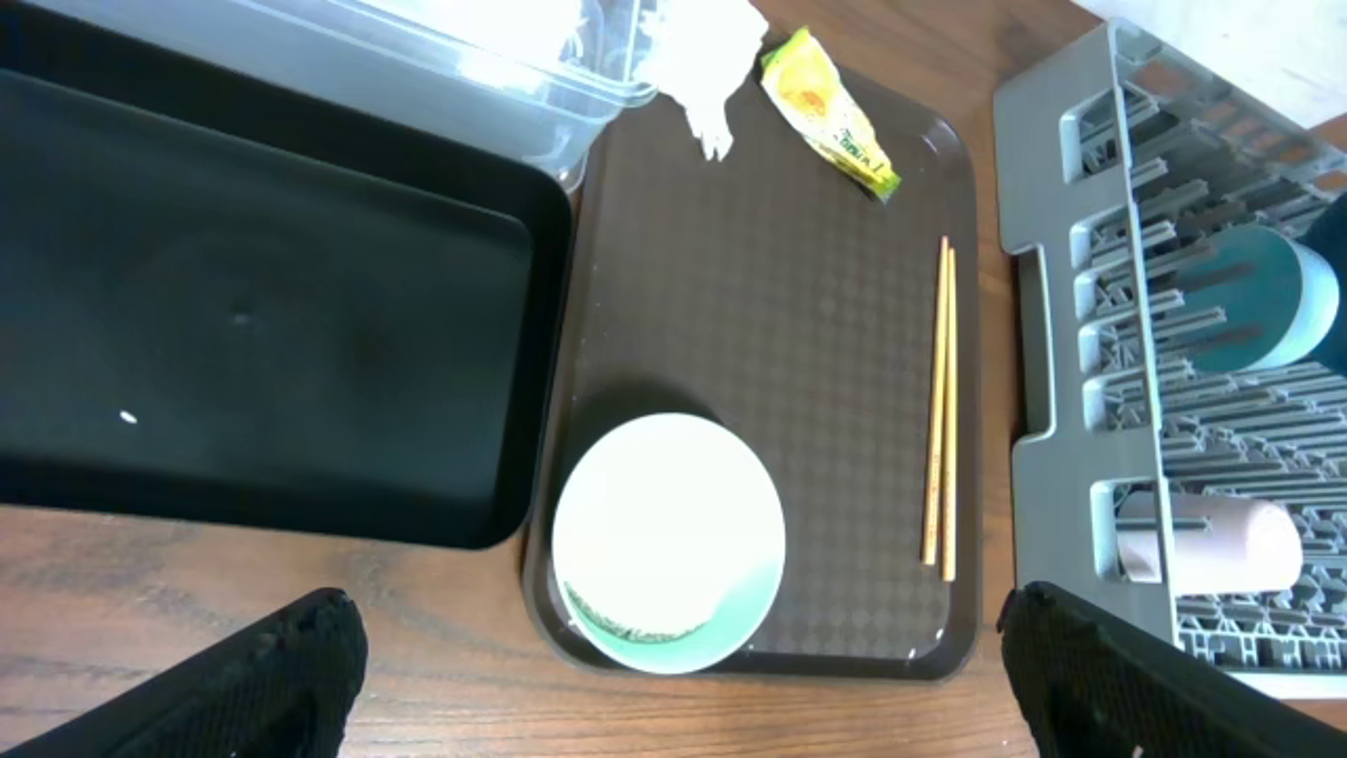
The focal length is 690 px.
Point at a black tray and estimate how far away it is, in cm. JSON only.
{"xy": [283, 264], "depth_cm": 31.4}
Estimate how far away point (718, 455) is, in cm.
35.2
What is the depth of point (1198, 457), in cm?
56.0
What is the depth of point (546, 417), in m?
0.338
